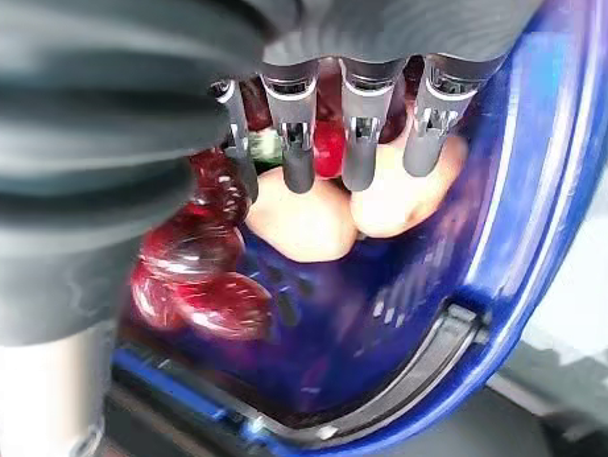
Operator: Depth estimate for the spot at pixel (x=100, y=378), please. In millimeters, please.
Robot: 72 mm from the camera.
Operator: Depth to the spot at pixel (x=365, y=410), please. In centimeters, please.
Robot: About 21.2 cm from the camera.
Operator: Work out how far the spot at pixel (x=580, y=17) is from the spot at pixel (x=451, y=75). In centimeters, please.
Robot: 3.5 cm or so.
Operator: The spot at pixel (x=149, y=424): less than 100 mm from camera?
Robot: No
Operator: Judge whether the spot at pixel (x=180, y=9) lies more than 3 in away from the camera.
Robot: No
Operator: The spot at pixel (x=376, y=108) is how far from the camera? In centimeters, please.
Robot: 13.8 cm.
